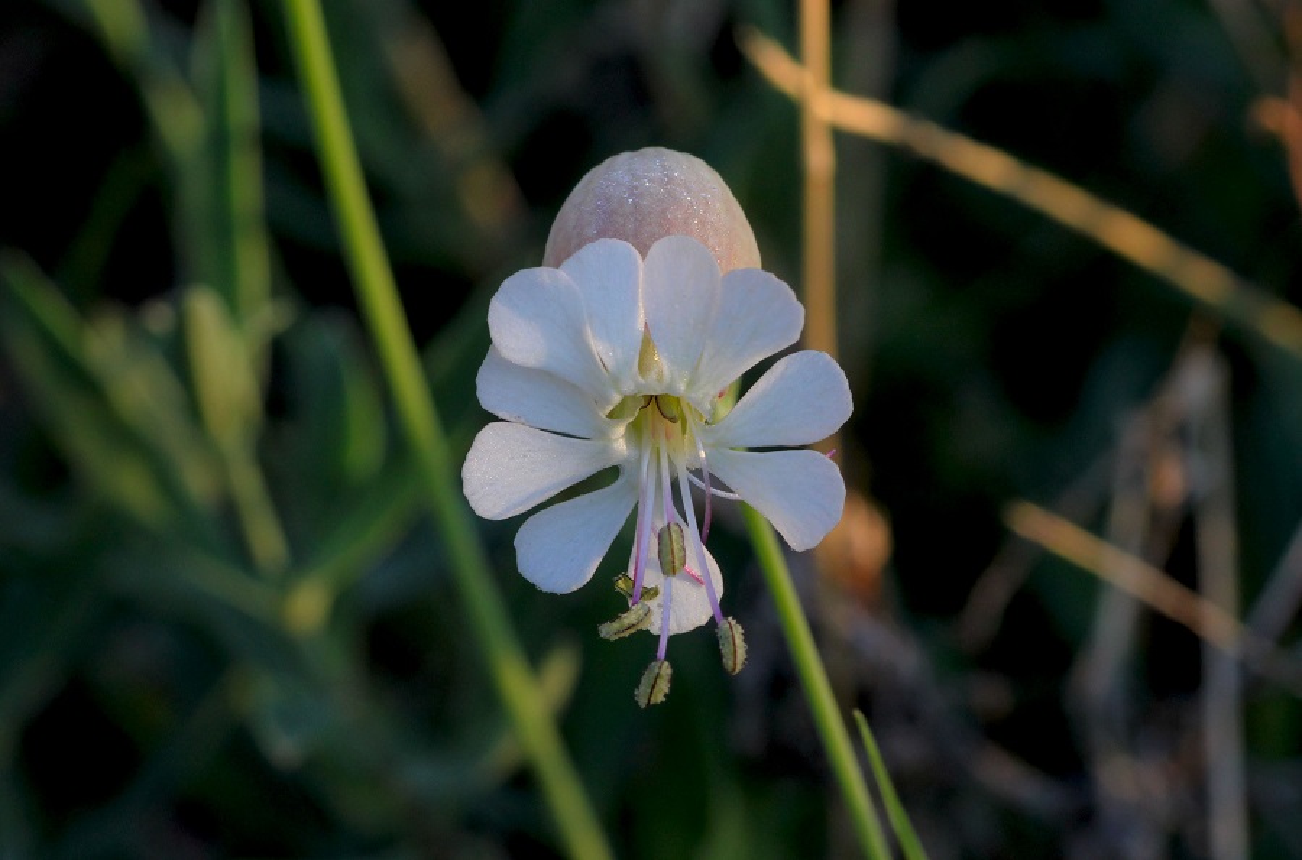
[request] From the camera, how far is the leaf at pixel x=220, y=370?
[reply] About 5.8 inches.
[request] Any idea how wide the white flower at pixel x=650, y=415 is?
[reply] I'd put it at 0.7 inches.
